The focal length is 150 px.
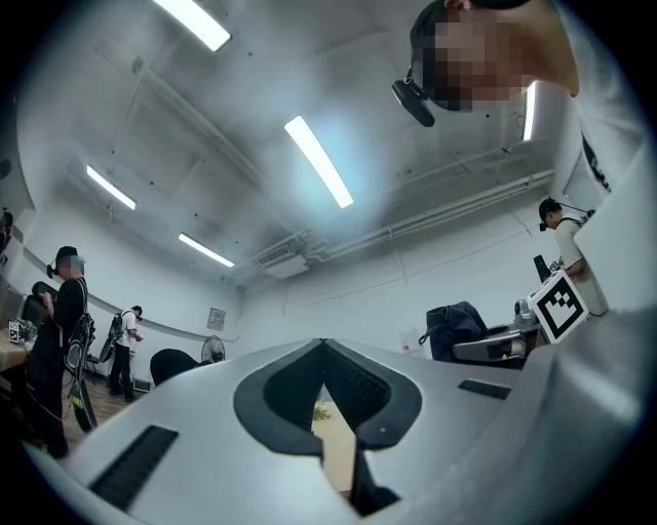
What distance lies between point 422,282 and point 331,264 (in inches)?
72.69

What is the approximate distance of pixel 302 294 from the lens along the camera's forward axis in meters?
3.370

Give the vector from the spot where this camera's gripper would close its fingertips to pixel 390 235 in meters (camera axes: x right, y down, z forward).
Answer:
(1.049, -0.500, 2.280)

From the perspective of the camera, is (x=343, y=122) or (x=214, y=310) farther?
(x=214, y=310)

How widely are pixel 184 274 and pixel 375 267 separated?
4.555m

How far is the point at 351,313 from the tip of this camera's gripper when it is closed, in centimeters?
269.5

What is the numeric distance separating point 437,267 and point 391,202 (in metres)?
1.496

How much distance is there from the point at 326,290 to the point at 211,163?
3.040 m

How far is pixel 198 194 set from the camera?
2.169 metres

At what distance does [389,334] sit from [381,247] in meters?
1.610

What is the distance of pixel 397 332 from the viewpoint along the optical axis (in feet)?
6.908

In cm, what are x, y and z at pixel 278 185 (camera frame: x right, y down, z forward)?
(-78.9, -130.4, 237.2)

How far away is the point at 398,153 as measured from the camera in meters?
2.185

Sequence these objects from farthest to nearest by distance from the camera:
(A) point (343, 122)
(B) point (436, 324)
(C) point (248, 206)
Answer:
(C) point (248, 206) > (A) point (343, 122) > (B) point (436, 324)

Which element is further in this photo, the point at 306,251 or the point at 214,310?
the point at 214,310

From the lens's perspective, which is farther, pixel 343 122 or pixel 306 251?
pixel 306 251

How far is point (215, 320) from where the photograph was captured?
351.0 cm

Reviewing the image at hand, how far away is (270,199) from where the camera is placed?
8.314 feet

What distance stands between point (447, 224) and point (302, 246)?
9.483ft

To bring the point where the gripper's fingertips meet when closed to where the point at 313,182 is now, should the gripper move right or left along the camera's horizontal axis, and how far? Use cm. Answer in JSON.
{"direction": "left", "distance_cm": 21.1}

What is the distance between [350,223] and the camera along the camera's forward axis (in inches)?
118.76

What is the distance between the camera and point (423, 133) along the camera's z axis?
1.846 metres

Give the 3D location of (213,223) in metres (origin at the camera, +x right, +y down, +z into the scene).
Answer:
(-2.320, -0.818, 2.720)

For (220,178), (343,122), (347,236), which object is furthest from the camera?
(347,236)

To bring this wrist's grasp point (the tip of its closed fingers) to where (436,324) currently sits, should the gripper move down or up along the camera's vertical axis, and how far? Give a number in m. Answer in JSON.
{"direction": "down", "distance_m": 0.043}

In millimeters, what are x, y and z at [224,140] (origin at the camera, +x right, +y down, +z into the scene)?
(-1370, -1648, 1536)

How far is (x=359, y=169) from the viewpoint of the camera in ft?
8.034
